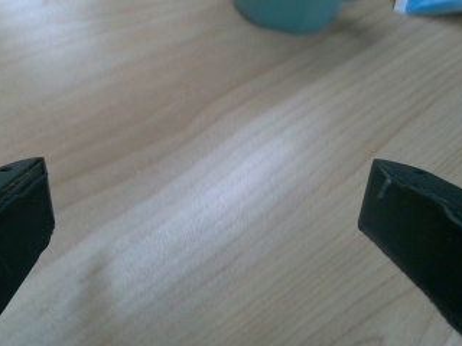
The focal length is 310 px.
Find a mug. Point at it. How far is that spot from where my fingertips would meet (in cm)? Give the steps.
Where the fingertips would meet: pixel (214, 178), depth ≈ 11.2 cm
Mug: pixel (293, 16), depth ≈ 19.5 cm
Forward = object depth - fingertip depth = 19.5 - 11.2 = 8.3 cm
Right of the fingertips ≈ 5.7 cm
Down from the fingertips ≈ -10.0 cm
Total distance = √(forward² + right² + down²) = √(8.3² + 5.7² + (-10.0)²) = 14.2 cm
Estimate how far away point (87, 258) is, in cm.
12.9
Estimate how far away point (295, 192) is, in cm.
14.9
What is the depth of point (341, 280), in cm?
13.1
